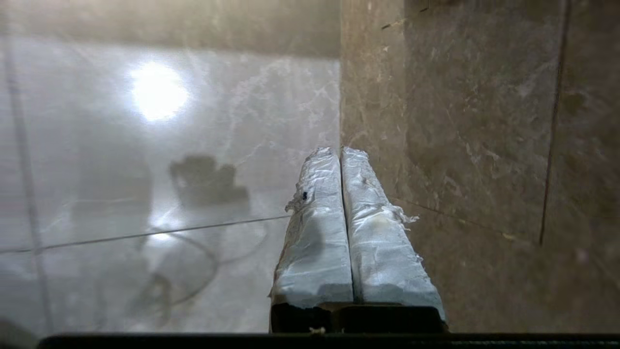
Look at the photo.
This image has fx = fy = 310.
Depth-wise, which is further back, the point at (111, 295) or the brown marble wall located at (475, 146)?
the point at (111, 295)

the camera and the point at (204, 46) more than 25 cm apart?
yes

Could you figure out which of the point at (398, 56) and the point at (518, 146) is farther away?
the point at (398, 56)

